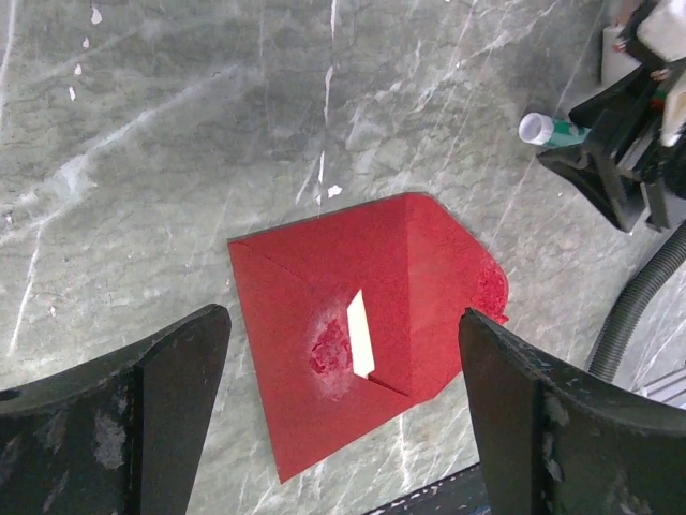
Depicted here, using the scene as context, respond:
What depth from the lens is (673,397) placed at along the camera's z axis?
64.7cm

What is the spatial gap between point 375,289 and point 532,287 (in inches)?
6.40

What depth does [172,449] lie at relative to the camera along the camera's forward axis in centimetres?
10.8

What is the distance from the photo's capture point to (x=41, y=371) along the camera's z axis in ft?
0.68

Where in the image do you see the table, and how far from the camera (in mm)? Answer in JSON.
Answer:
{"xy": [70, 161], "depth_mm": 188}

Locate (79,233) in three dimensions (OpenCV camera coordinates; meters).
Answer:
(-0.111, -0.010, 0.198)

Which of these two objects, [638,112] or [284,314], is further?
[284,314]

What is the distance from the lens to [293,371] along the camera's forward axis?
273 millimetres

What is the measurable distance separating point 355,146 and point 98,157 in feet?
0.40

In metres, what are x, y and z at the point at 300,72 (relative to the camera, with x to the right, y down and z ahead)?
(-0.020, -0.089, 0.223)

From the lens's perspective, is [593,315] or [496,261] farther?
[593,315]

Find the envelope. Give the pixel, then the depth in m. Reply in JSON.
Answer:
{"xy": [295, 283], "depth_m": 0.256}

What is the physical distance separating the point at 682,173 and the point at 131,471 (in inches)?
9.98

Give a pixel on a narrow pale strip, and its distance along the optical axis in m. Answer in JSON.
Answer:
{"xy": [360, 336], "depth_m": 0.292}

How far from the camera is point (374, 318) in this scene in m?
0.29

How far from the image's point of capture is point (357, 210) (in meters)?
0.26

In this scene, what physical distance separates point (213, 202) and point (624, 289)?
42.8cm

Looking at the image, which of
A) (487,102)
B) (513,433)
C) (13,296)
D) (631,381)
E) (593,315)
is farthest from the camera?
(631,381)

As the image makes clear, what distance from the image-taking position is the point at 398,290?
0.30 m

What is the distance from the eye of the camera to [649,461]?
5.0 centimetres
